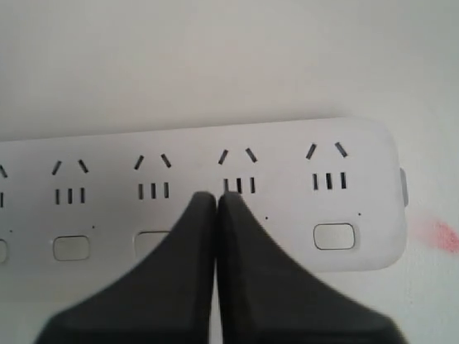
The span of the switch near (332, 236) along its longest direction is 1.8 cm.
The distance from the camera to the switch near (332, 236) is 18.8 cm.
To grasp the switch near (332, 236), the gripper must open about 1.1 cm.
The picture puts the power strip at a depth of 20.5 cm.
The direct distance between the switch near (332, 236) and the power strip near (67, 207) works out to 12.9 cm.
